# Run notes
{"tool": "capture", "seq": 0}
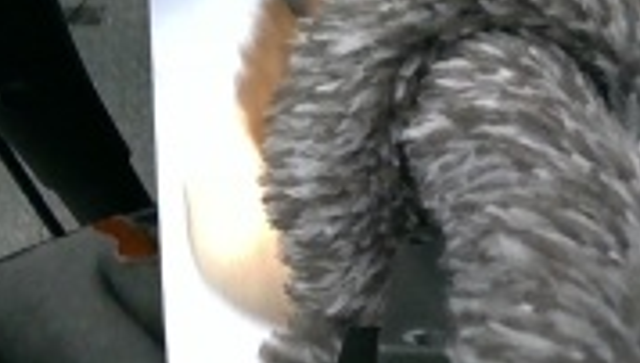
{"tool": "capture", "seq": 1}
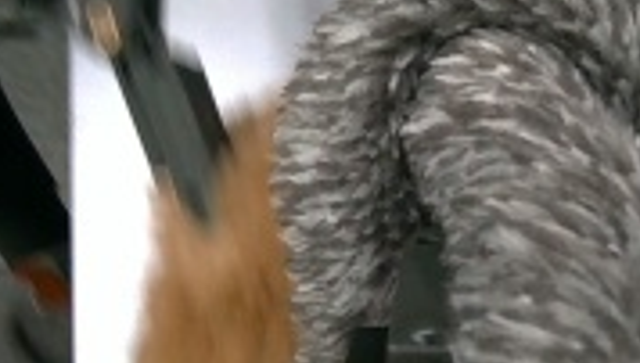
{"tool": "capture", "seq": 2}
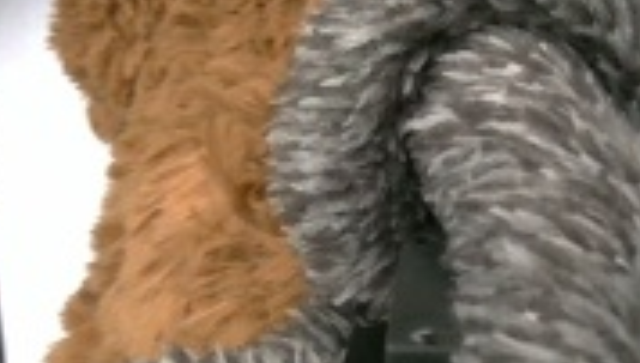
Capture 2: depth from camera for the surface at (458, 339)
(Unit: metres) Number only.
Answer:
0.076
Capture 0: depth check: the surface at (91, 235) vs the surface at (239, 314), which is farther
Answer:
surface at (91, 235)
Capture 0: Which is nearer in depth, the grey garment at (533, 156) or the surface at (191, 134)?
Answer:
grey garment at (533, 156)
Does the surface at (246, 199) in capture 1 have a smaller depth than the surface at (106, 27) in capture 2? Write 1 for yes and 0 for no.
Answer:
1
